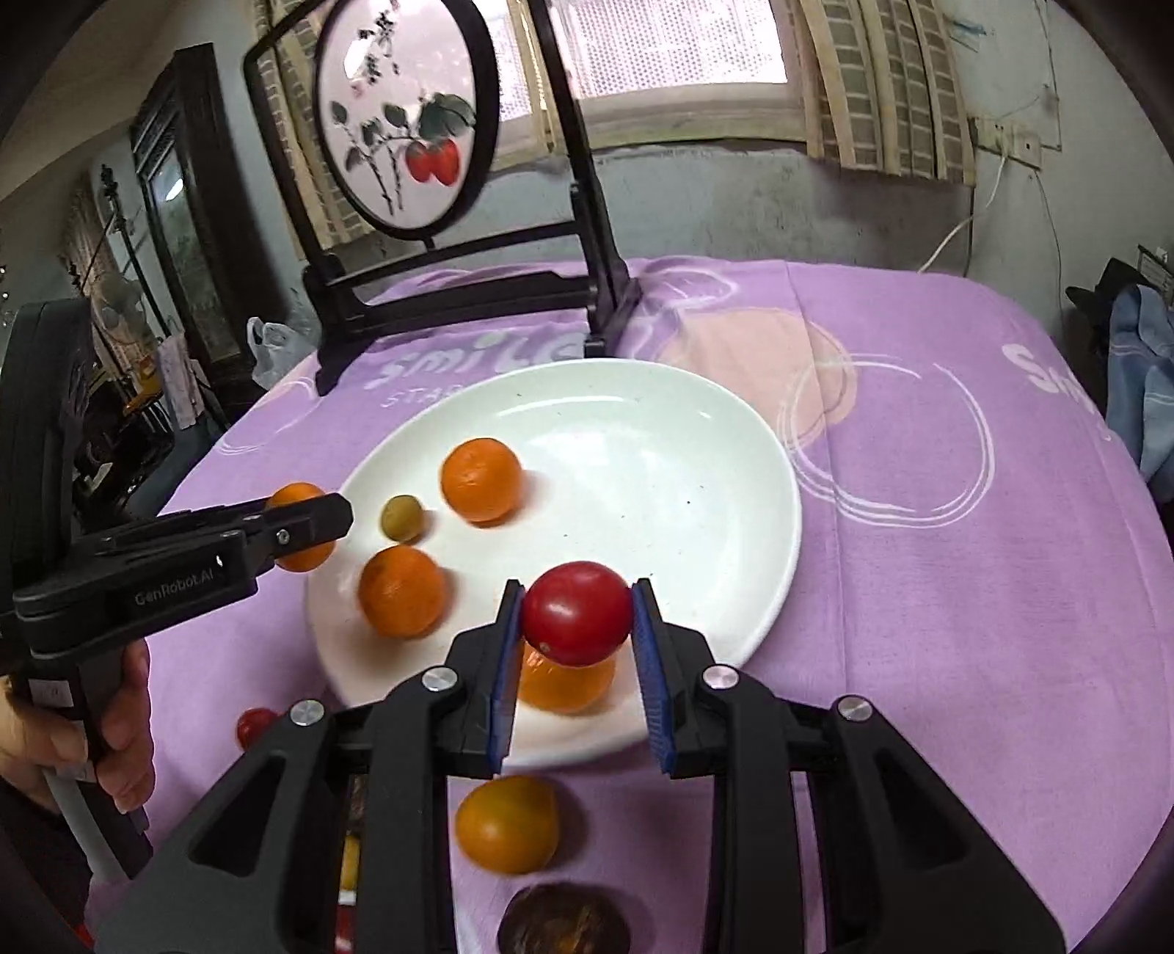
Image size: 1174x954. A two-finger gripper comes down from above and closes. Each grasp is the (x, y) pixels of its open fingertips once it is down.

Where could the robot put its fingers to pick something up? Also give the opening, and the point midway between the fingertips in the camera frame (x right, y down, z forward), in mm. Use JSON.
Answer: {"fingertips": [[443, 515], [538, 473]], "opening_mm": 60, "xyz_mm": [-52, 9, 252]}

